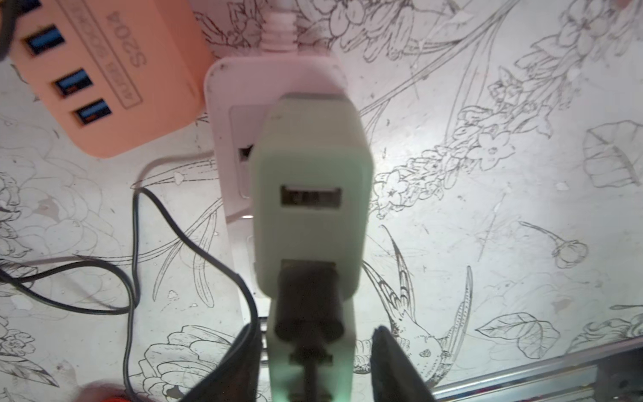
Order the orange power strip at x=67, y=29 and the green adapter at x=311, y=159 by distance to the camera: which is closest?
green adapter
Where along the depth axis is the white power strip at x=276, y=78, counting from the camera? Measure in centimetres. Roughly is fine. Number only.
9
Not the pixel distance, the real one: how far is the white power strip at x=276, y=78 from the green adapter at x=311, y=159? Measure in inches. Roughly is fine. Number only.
2
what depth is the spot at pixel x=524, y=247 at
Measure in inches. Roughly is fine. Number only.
7
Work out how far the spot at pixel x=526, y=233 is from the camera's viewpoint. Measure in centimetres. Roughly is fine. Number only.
17
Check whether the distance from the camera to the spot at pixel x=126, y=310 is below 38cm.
Yes
